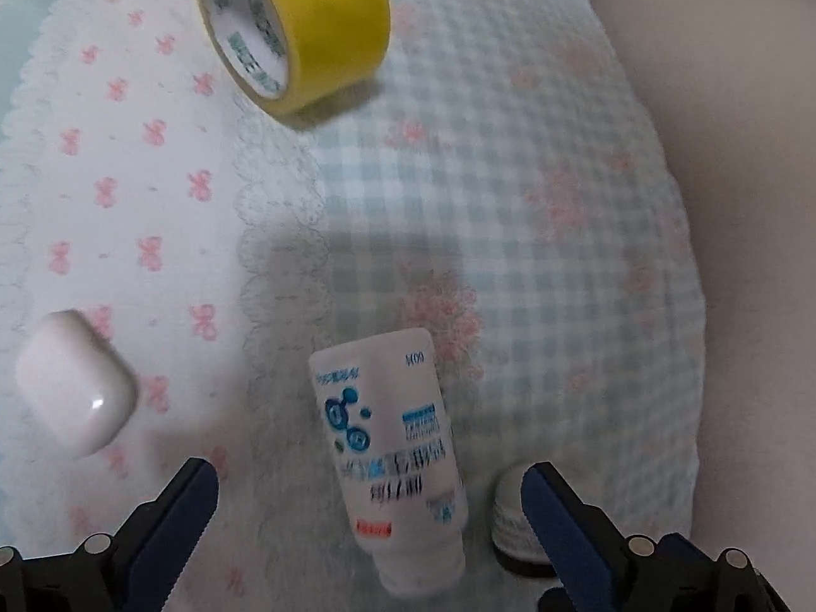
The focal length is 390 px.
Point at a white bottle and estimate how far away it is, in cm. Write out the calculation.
Location: (394, 457)
Edges: (338, 479), (455, 454)
Size in pixels = sqrt((455 - 338)**2 + (479 - 454)**2) = 120 px
Physical size ~ 4.7 cm
Distance from the camera = focal length * physical size / size in pixels = 390 * 4.7 / 120 = 15.3 cm
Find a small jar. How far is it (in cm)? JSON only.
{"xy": [514, 527], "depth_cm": 15.2}
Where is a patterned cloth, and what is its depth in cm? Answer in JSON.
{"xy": [529, 179], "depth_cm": 17.4}
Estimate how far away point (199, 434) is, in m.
0.135
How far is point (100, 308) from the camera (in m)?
0.123
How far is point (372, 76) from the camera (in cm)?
15.0
